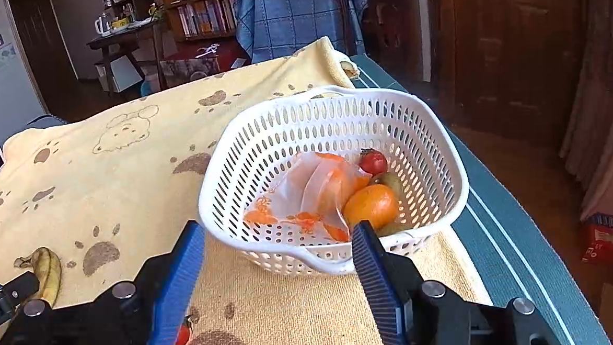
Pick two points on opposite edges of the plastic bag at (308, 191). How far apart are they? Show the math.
Physical size ≈ 5.9 cm
Edges: (301, 229), (316, 152)
Size in the image = sqrt((316 - 301)^2 + (229 - 152)^2) = 78 px
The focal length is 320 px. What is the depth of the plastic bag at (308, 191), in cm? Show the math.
Distance from the camera = focal length * physical size / size in the image = 320 * 5.9 / 78 = 24.2 cm
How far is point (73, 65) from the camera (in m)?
4.560
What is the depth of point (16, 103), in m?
2.726
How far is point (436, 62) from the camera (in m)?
1.047
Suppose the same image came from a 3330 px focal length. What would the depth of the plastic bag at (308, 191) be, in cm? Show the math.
Distance from the camera = focal length * physical size / size in the image = 3330 * 5.9 / 78 = 251.9 cm
